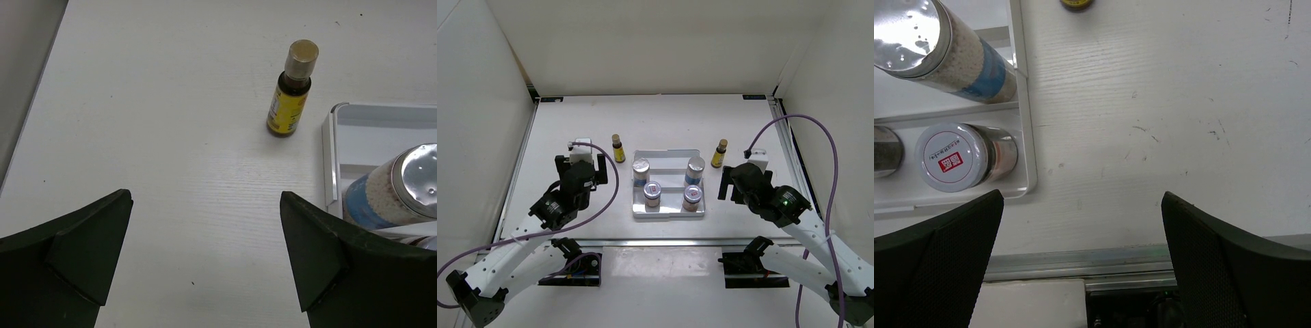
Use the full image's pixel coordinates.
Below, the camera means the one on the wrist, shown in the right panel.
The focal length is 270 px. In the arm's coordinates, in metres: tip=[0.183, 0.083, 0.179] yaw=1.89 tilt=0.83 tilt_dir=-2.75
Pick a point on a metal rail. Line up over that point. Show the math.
Metal rail: at (1079, 260)
Where the gripper would land: (1098, 173)
Gap right in the picture ~ -0.022 m
Gap up in the picture ~ -0.109 m
Picture right, in the arm's axes = (cos(yaw), sin(yaw)) = (cos(1.89), sin(1.89)) = (-0.314, 0.949)
Picture up, in the arm's axes = (-sin(yaw), cos(yaw)) = (-0.949, -0.314)
Move = gap right * picture right + gap up * picture up = -0.022 * (-0.314, 0.949) + (-0.109) * (-0.949, -0.314) = (0.110, 0.013) m
New position = tip + move = (0.183, 0.083) + (0.110, 0.013) = (0.293, 0.096) m
Length of the move = sqrt(0.110**2 + 0.013**2) = 0.111 m
Lined up before moving (within 0.02 m)? 0.111 >= 0.02, so no
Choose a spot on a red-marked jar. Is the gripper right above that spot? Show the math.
Red-marked jar: at (950, 156)
Where the gripper would land: (1098, 173)
Gap right in the picture ~ -0.121 m
Gap up in the picture ~ 0.019 m
Picture right, in the arm's axes = (cos(yaw), sin(yaw)) = (cos(1.89), sin(1.89)) = (-0.314, 0.949)
Picture up, in the arm's axes = (-sin(yaw), cos(yaw)) = (-0.949, -0.314)
Move = gap right * picture right + gap up * picture up = -0.121 * (-0.314, 0.949) + 0.019 * (-0.949, -0.314) = (0.020, -0.121) m
New position = tip + move = (0.183, 0.083) + (0.020, -0.121) = (0.203, -0.038) m
Length of the move = sqrt(0.020**2 + (-0.121)**2) = 0.123 m
Lined up (within 0.02 m)? 0.123 >= 0.02, so no
